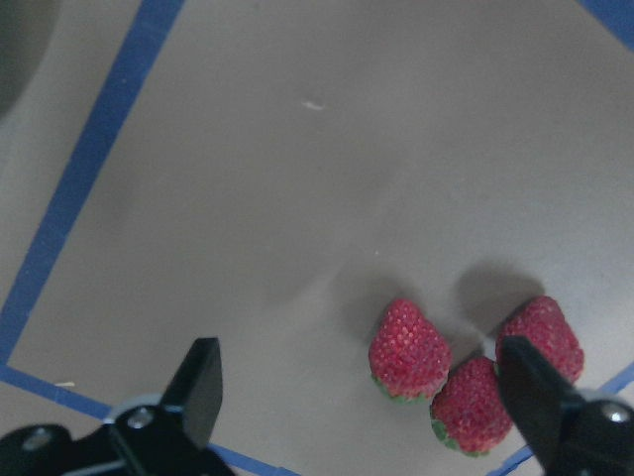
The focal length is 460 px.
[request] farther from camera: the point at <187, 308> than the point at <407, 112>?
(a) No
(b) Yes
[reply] b
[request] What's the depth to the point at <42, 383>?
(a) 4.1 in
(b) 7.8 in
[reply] b
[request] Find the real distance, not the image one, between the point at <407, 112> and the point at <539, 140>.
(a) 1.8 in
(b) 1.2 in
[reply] a
